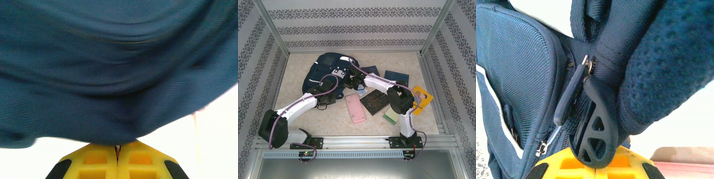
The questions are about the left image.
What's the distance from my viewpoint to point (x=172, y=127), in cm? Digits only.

17.4

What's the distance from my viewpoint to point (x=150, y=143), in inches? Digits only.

6.7

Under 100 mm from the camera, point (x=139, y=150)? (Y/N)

Y

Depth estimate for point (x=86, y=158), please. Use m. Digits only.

0.068

